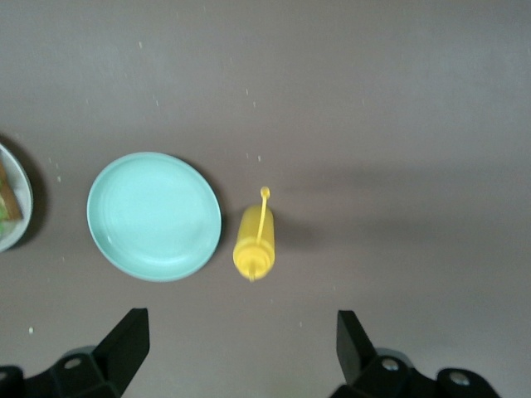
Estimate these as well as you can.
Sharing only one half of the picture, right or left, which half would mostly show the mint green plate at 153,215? left
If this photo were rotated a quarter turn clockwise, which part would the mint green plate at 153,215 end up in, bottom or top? top
